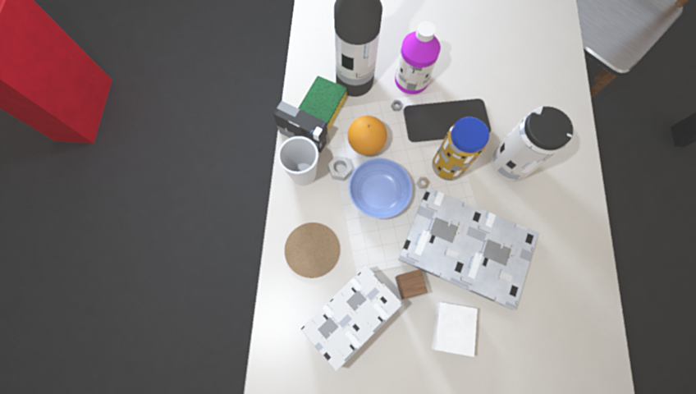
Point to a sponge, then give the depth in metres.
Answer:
(324, 99), 0.705 metres

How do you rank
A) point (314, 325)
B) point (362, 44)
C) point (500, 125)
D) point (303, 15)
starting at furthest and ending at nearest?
point (303, 15) > point (500, 125) > point (362, 44) > point (314, 325)

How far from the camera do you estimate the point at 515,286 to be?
62.6 cm

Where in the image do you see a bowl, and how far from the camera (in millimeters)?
(380, 188), 683 millimeters

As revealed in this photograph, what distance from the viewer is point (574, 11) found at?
814 millimetres

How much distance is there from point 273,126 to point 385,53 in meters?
1.02

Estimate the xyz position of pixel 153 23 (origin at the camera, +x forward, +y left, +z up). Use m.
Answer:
(1.865, 0.965, 0.860)

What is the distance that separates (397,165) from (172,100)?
1.45 meters

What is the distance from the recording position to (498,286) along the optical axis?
625 mm

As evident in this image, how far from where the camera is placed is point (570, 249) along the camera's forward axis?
65.9 cm

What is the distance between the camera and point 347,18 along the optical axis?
0.56 m

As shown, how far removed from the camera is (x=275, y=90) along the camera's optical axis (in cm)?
176.1

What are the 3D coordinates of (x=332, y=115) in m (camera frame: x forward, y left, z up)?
(0.704, 0.028, 0.153)

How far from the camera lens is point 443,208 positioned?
0.66 metres

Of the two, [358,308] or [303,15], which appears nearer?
[358,308]

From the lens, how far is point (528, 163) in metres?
0.61

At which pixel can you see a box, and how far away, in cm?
(350, 318), 55.9 cm

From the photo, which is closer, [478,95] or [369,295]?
[369,295]

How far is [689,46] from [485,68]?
1.85 meters

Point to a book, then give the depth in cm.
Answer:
[469, 248], 64.4 cm

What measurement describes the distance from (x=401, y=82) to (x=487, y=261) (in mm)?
366
